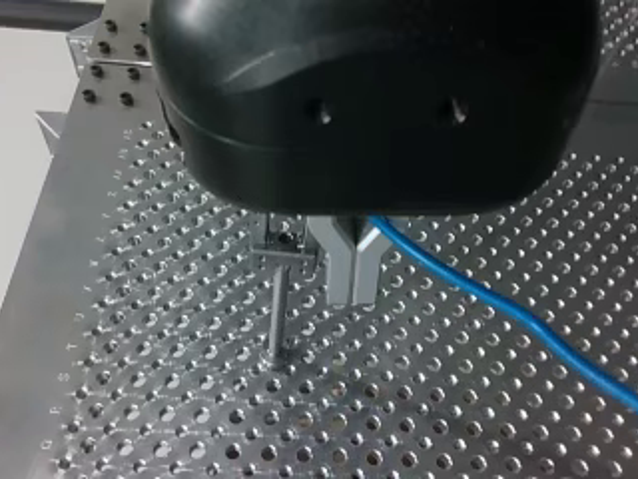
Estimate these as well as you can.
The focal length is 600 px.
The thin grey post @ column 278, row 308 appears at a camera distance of 320 mm.
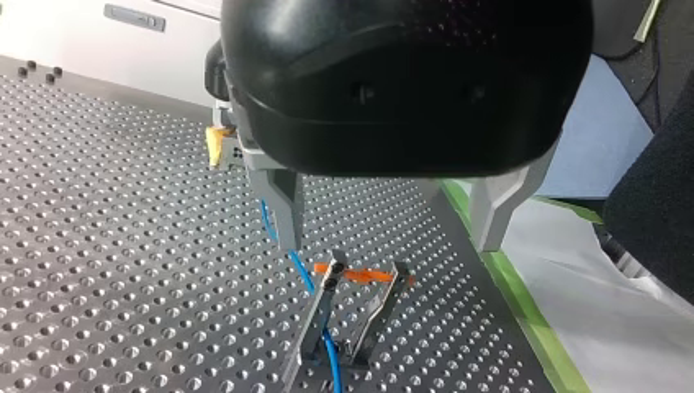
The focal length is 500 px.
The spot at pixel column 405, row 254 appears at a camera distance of 529 mm.
